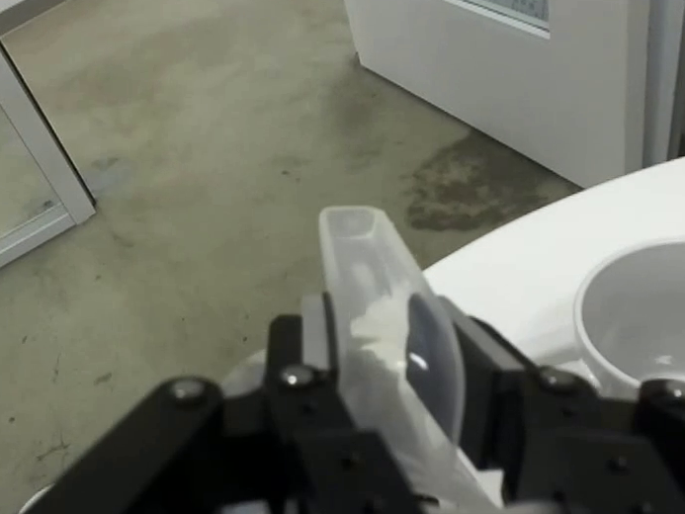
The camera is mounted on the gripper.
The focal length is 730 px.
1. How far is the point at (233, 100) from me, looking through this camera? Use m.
2.34 m
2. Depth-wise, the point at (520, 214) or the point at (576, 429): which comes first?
the point at (576, 429)
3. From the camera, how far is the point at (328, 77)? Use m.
2.29 m
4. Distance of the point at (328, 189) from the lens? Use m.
1.88 m
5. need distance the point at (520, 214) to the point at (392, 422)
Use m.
1.55 m
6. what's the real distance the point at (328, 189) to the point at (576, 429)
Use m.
1.77 m
